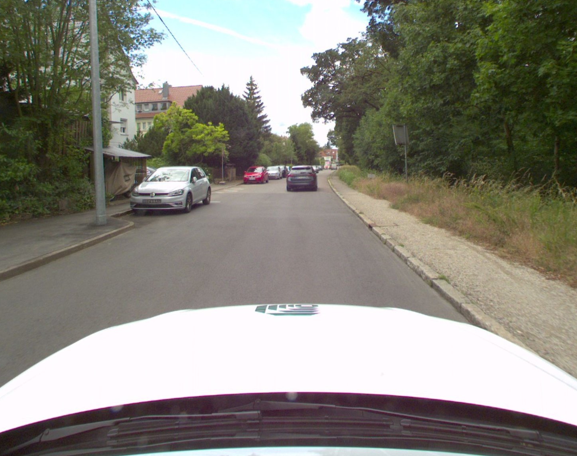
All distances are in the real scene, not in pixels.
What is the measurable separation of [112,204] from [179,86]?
143 ft

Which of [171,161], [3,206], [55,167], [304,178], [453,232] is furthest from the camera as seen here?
[171,161]

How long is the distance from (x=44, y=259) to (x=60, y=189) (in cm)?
613

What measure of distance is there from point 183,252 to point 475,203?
588 centimetres

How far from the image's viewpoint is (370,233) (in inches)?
332

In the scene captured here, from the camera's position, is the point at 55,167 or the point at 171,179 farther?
the point at 171,179

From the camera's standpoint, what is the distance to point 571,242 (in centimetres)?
494

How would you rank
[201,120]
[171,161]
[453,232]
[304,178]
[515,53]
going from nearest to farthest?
[453,232] → [515,53] → [304,178] → [171,161] → [201,120]

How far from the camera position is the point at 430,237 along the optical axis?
739cm

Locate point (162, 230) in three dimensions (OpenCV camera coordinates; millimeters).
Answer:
(-2932, 17, 9092)

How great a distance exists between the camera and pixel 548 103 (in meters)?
9.17

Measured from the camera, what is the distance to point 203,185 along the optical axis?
1381 centimetres

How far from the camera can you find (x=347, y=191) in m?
19.7

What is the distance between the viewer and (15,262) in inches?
229

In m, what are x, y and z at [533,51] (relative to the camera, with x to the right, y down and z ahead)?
(6.40, -4.50, 9.48)

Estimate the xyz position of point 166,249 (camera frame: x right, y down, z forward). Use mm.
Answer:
(-2212, 362, 7163)

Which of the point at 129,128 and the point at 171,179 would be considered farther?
the point at 129,128

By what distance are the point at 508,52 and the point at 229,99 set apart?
1122 inches

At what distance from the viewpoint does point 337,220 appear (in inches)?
413

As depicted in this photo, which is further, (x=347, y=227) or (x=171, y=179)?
(x=171, y=179)

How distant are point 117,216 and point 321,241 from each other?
265 inches

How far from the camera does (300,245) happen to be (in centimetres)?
751

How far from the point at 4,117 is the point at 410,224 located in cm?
1175
